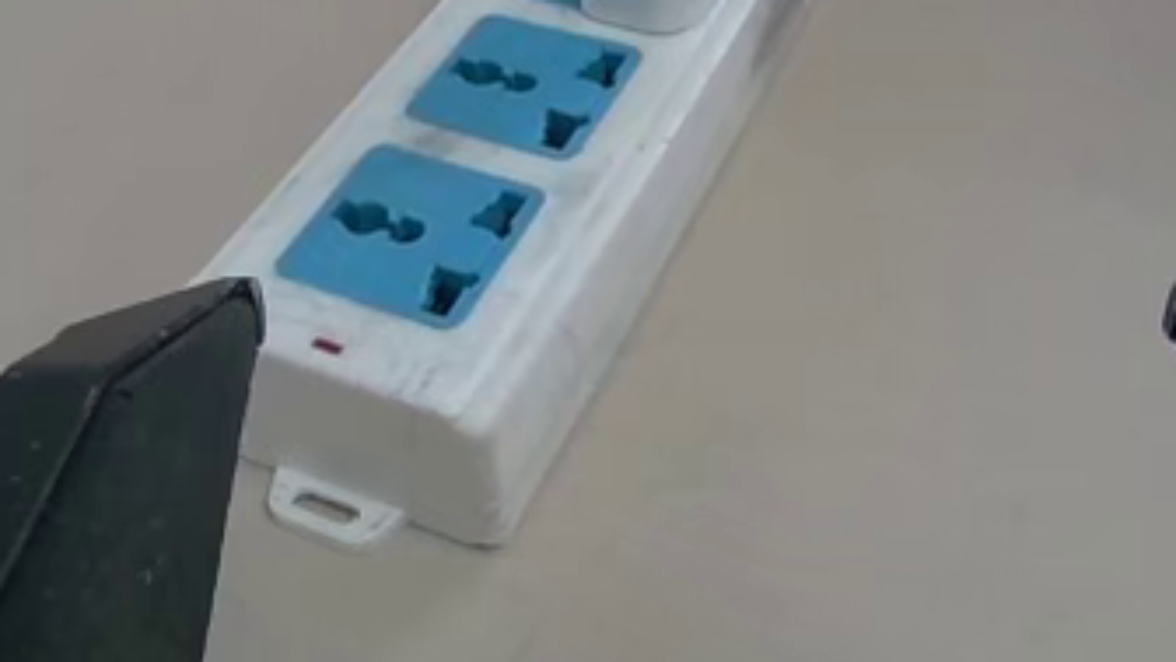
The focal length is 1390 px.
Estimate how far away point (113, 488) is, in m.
0.075
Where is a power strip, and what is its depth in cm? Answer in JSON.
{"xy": [460, 253], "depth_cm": 21.3}
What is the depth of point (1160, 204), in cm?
26.4
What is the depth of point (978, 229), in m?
0.261
